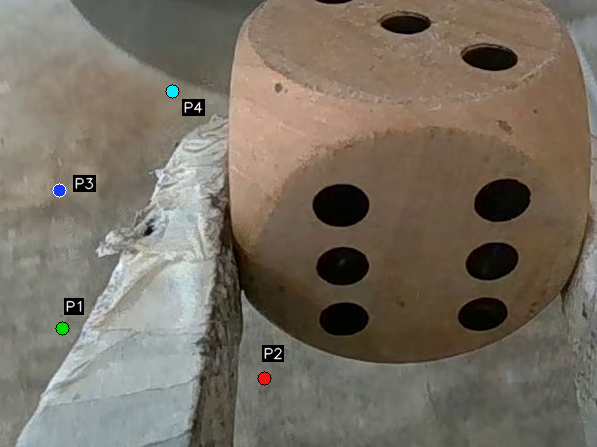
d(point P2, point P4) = 412 millimetres
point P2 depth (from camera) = 722 millimetres
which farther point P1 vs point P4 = point P4
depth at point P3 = 868 millimetres
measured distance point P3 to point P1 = 183 millimetres
